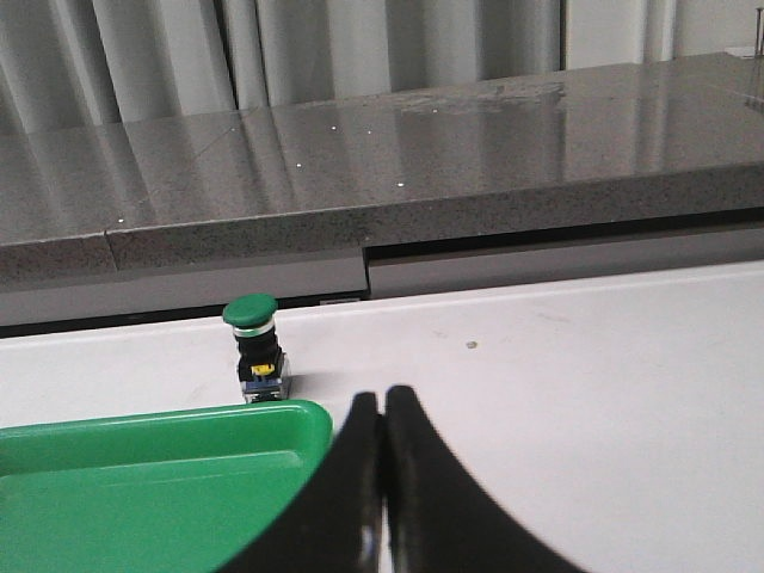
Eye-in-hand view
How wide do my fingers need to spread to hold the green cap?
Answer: Roughly 36 mm
